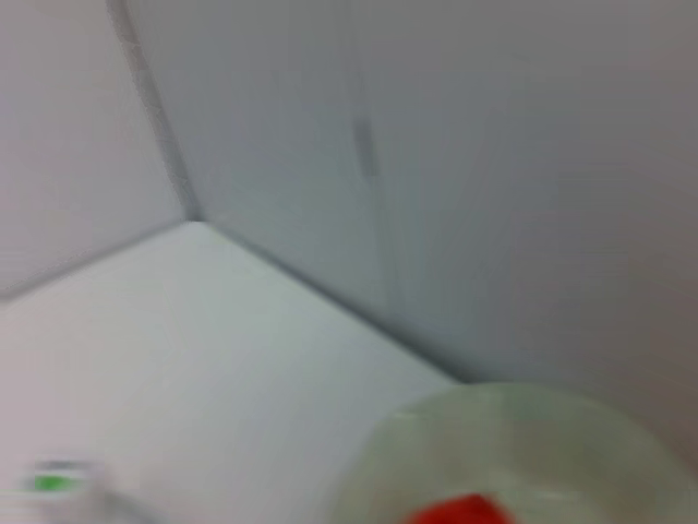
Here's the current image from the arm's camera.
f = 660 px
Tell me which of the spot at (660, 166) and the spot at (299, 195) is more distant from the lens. spot at (299, 195)
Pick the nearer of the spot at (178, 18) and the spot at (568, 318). spot at (568, 318)
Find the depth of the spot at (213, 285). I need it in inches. 29.2
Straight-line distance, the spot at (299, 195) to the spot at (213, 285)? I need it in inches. 6.7
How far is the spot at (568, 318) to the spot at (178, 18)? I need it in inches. 18.4
